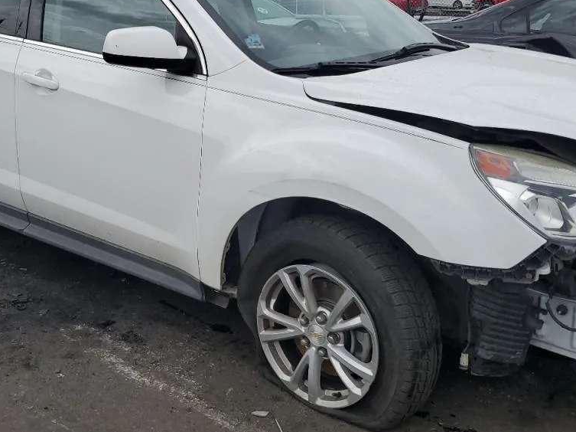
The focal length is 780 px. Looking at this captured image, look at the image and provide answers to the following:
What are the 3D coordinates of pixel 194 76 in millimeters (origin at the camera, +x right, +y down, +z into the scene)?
(-397, -594, 3253)

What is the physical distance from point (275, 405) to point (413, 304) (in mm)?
826

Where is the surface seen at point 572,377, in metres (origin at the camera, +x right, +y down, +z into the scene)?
(1.27, 0.72, 3.61)

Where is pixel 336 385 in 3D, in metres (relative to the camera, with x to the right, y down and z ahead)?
(0.20, 0.69, 3.22)

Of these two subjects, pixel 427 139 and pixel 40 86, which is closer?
pixel 427 139

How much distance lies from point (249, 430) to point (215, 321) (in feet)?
3.32

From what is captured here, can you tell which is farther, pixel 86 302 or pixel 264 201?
pixel 86 302

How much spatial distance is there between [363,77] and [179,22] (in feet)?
2.82

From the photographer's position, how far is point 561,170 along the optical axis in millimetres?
2688

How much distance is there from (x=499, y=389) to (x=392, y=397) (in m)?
0.78

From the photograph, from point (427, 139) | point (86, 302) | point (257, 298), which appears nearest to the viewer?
point (427, 139)

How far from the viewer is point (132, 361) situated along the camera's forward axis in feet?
11.8

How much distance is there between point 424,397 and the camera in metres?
2.97

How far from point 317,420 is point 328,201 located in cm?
89

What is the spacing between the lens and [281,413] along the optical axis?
3.22 meters

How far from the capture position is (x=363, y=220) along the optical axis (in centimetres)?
296

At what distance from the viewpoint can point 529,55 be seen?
396 centimetres

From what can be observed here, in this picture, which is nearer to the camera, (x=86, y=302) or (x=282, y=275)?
(x=282, y=275)

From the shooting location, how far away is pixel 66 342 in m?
3.75

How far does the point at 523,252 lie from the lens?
255 centimetres

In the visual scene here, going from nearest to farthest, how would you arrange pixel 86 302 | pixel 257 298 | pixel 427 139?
pixel 427 139 → pixel 257 298 → pixel 86 302

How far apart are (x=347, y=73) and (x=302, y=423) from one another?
1.42 meters

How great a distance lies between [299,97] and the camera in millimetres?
3013
